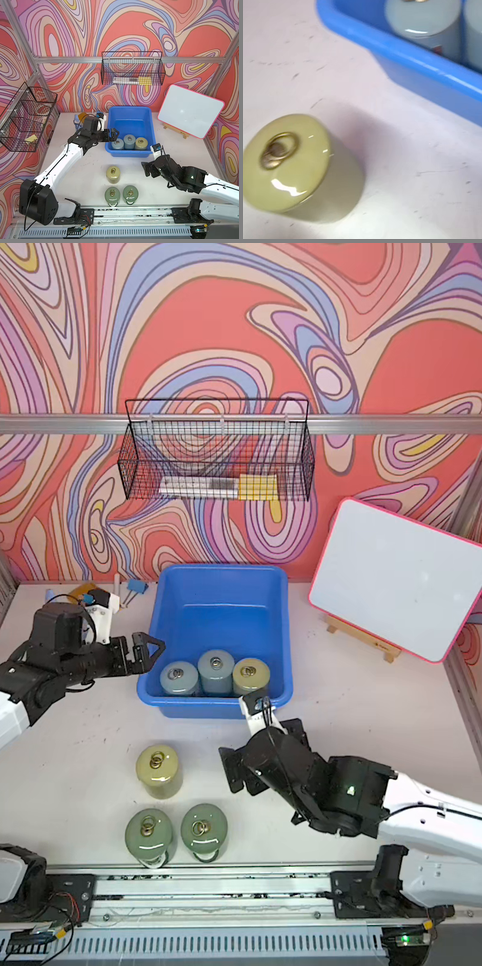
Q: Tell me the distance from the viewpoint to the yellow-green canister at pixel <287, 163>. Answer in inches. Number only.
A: 9.8
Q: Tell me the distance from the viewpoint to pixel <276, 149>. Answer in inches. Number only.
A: 10.1
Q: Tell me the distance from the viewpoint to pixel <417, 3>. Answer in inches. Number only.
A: 11.1
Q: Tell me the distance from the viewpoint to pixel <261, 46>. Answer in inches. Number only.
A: 18.6
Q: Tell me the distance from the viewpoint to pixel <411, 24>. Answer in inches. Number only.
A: 11.0
